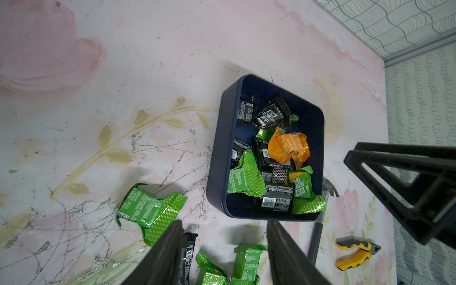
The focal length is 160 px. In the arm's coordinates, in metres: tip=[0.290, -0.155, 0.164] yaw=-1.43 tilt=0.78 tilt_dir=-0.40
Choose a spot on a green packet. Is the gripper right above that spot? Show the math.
Green packet: at (302, 184)
Where the gripper would land: (180, 196)
Error right in the image ≈ 0.204 m
Error up in the image ≈ 0.008 m
Image right, in the arm's axes = (cos(yaw), sin(yaw)) = (cos(-1.43), sin(-1.43)) = (0.140, -0.990)
Image up, in the arm's axes = (-sin(yaw), cos(yaw)) = (0.990, 0.140)
Move = error right × image right + error up × image up = 0.204 × (0.140, -0.990) + 0.008 × (0.990, 0.140) = (0.036, -0.201) m
Goal = tip + move = (0.290, -0.155) + (0.036, -0.201) = (0.326, -0.356) m
Length of the move = √(0.036² + (-0.201)²) = 0.204 m
Lined up (within 0.02 m)? 0.204 ≥ 0.02, so no
